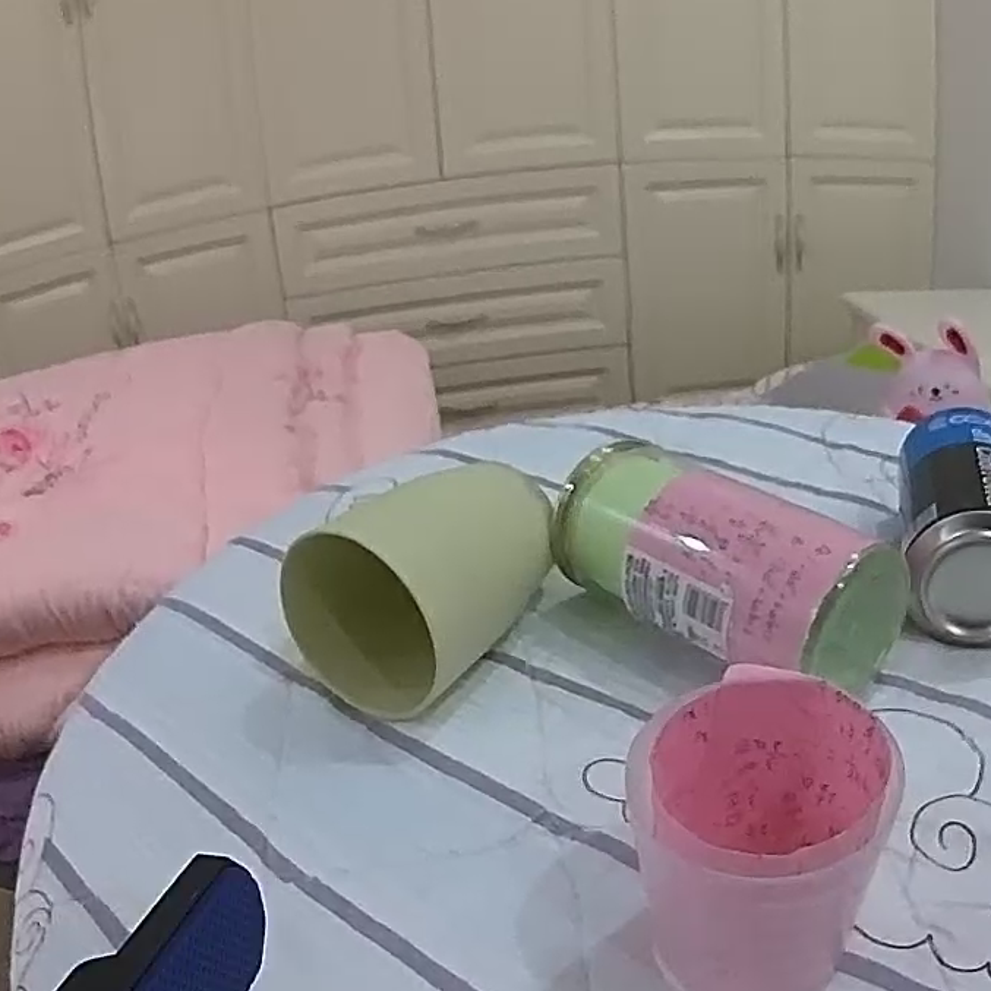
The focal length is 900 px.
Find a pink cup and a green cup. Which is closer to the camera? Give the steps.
Pink cup: at (766, 786), depth ≈ 23.4 cm
Green cup: at (416, 581), depth ≈ 30.1 cm
Comparison: 23.4 < 30.1
Closer to the camera: pink cup
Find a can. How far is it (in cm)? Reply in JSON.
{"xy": [978, 548], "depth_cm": 32.5}
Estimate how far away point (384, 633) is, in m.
0.37
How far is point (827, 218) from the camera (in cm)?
200.6
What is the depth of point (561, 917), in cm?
25.1
